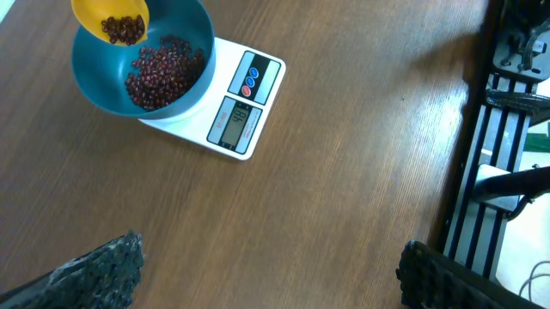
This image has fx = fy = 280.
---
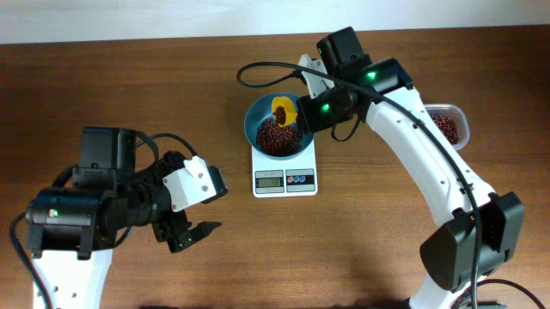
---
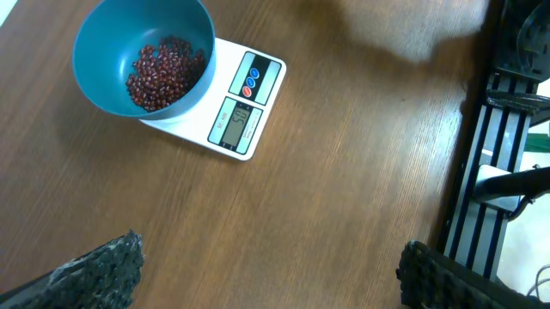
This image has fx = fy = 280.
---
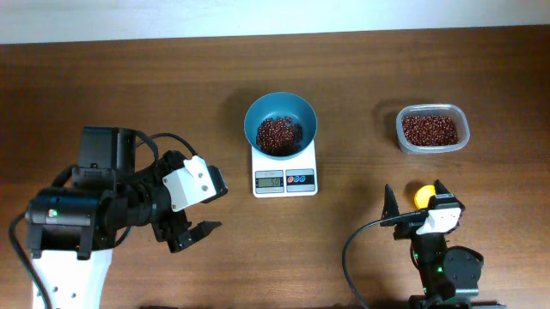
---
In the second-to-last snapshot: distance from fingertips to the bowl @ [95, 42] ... 37.3 centimetres
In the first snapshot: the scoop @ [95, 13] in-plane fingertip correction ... 17.9 centimetres to the left, 7.8 centimetres up
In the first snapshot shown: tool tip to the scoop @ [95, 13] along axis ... 23.9 centimetres
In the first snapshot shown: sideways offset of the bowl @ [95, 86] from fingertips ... 21.4 centimetres to the left
